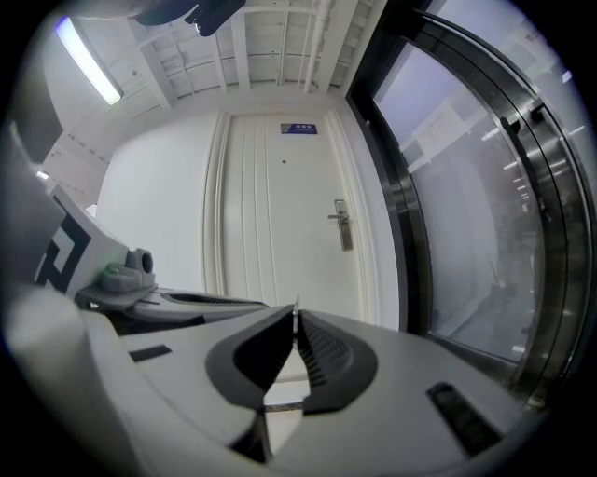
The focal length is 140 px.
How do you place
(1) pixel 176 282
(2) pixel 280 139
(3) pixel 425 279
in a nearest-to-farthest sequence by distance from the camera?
(1) pixel 176 282 < (3) pixel 425 279 < (2) pixel 280 139

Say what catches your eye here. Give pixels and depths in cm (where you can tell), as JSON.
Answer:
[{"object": "key", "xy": [296, 306]}, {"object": "lock plate", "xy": [342, 224], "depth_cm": 85.9}]

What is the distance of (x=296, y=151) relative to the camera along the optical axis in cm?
91.0

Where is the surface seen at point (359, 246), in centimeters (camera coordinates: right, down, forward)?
(37.7, 6.2, 83.3)

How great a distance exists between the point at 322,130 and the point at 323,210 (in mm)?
697

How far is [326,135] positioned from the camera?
0.97m

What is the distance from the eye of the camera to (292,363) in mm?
626

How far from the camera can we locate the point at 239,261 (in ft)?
2.49

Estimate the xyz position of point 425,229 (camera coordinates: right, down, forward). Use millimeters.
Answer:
(811, -44, 719)

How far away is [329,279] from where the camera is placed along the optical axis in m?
0.81

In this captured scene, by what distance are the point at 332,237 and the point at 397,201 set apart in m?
0.54

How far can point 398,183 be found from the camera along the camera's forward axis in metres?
0.87

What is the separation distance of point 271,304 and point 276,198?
62.2 cm

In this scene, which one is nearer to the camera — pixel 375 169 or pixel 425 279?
pixel 425 279

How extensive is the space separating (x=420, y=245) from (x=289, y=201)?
2.983 feet

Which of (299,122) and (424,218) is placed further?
(299,122)

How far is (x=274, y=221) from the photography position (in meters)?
0.82

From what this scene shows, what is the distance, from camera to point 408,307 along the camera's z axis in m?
0.74
